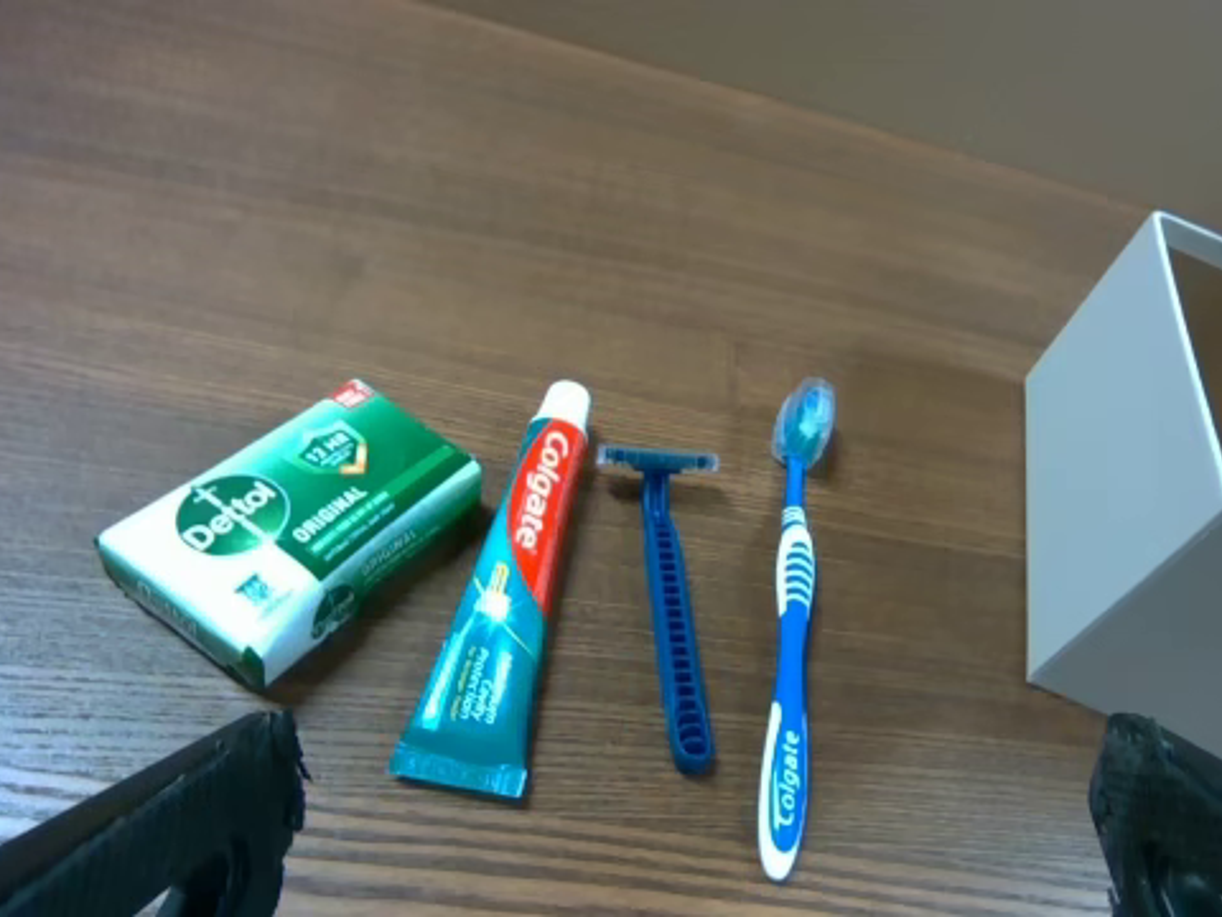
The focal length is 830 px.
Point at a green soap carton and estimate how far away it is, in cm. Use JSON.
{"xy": [250, 559], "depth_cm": 21.3}
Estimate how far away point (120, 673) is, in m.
0.212
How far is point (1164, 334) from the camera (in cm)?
28.8
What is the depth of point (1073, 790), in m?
0.269
